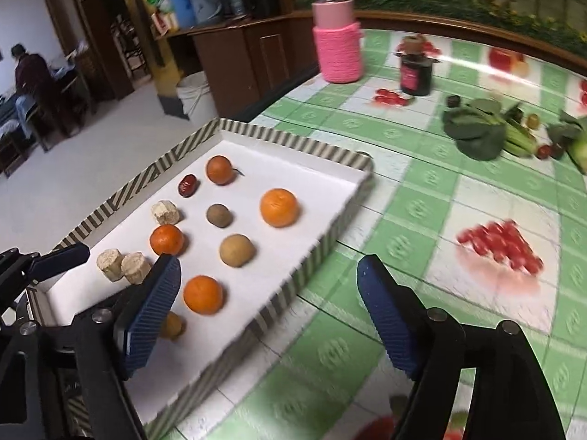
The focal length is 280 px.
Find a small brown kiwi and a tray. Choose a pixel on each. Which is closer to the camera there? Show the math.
Small brown kiwi: pixel (237, 251), depth ≈ 22.2 cm
Tray: pixel (327, 178), depth ≈ 28.9 cm
Compare the depths: 22.2 < 28.9
Answer: small brown kiwi
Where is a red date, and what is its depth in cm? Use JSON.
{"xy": [189, 184], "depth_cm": 31.2}
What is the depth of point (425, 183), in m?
0.26
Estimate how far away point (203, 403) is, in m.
0.15
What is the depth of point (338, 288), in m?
0.20
